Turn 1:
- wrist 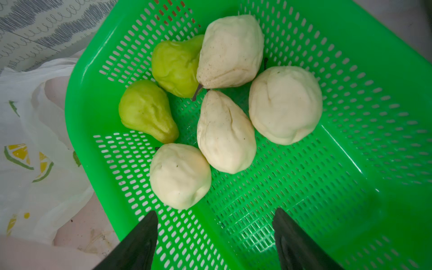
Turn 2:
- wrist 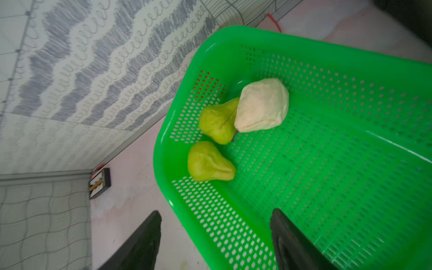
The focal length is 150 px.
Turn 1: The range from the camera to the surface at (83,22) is 299mm.
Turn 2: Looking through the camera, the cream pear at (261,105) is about 204mm away.
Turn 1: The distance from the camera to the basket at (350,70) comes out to 123mm.
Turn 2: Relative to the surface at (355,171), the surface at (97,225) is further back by 373mm.
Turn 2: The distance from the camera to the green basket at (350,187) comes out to 196mm.
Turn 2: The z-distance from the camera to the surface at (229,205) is 260mm.
